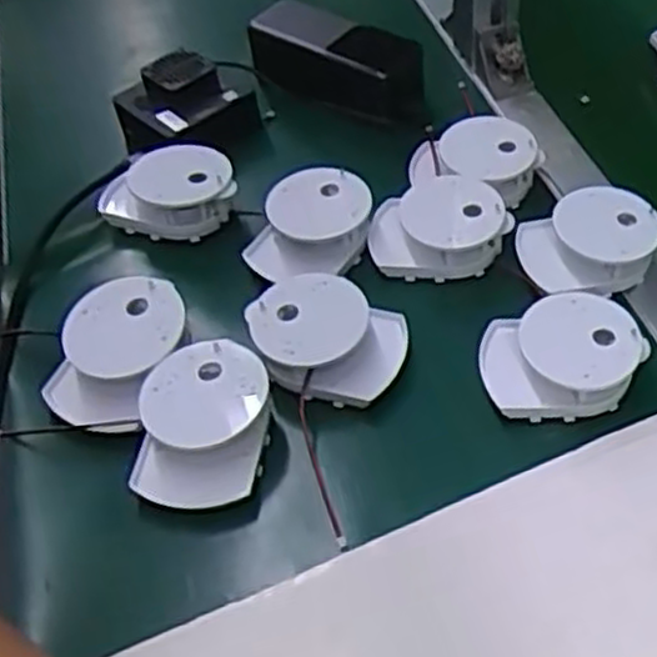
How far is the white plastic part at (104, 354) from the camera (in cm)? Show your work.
Endpoints: (148, 275), (74, 427)
Physical span ≈ 9.2 cm
Span in pixels = sqrt((148 - 74)^2 + (427 - 275)^2) = 169 px
Focal length ≈ 890 px
Depth = focal length * physical span / span in pixels = 890 * 9.2 / 169 = 48.4 cm
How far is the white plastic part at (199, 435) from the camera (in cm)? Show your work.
Endpoints: (201, 341), (201, 510)
Physical span ≈ 8.7 cm
Span in pixels = 510 - 341 = 169 px
Depth = focal length * physical span / span in pixels = 890 * 8.7 / 169 = 45.8 cm
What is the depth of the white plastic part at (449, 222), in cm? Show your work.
Endpoints: (370, 228), (512, 228)
Physical span ≈ 8.8 cm
Span in pixels = 512 - 370 = 142 px
Depth = focal length * physical span / span in pixels = 890 * 8.8 / 142 = 55.2 cm
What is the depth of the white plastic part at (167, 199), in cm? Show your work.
Endpoints: (100, 193), (236, 192)
Physical span ≈ 8.8 cm
Span in pixels = sqrt((236 - 100)^2 + (193 - 192)^2) = 136 px
Depth = focal length * physical span / span in pixels = 890 * 8.8 / 136 = 57.6 cm
